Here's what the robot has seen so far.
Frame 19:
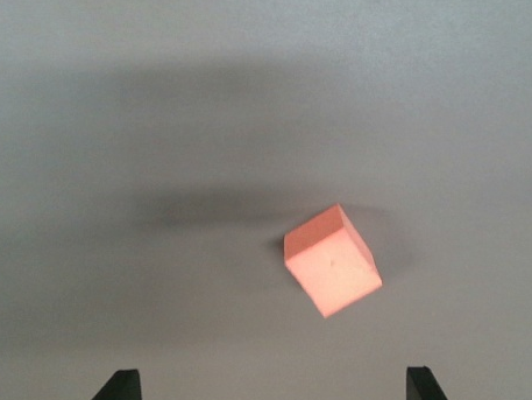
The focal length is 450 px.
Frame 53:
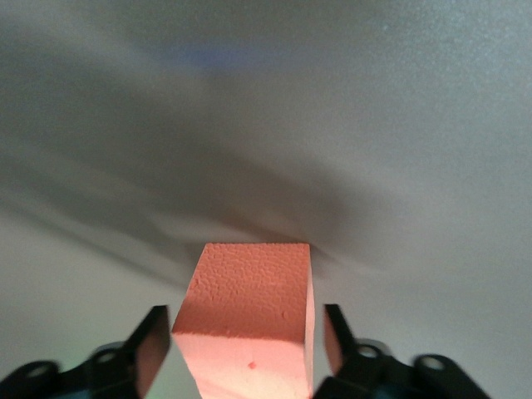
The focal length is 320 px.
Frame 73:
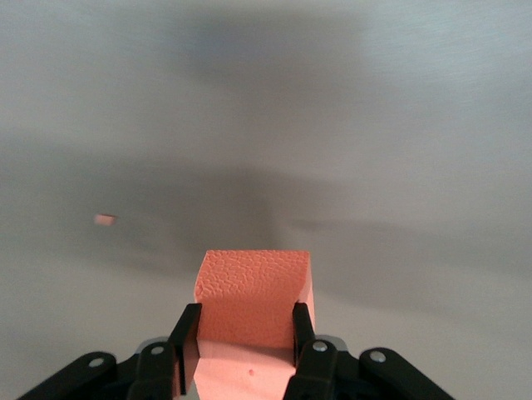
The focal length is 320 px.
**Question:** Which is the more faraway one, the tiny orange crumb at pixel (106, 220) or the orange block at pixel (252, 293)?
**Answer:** the tiny orange crumb

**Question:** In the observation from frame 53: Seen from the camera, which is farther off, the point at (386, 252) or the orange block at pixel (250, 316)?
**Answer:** the point at (386, 252)

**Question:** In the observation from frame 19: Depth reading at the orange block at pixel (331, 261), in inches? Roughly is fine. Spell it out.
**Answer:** fifteen inches

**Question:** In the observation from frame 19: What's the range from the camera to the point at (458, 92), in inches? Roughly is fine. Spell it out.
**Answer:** fourteen inches

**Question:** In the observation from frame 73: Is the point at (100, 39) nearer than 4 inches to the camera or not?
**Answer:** no

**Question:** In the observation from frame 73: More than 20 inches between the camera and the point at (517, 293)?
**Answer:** no

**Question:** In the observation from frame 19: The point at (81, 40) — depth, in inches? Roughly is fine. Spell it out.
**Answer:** fifteen inches

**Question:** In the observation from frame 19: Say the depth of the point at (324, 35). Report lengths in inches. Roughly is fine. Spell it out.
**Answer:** fourteen inches

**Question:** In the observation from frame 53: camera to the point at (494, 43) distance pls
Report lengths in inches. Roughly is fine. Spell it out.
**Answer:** four inches

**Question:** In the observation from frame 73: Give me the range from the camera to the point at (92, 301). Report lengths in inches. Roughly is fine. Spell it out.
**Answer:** fourteen inches

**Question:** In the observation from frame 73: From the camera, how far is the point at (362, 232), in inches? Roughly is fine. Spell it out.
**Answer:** nine inches

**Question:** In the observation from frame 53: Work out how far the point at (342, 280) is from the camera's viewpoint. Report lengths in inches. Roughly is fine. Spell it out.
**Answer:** seven inches

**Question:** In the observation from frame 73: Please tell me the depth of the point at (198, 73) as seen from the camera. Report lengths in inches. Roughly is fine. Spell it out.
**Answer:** eight inches

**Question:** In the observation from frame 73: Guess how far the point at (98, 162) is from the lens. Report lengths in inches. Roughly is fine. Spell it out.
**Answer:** ten inches

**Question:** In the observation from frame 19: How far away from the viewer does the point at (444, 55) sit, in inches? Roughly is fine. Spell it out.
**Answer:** fourteen inches

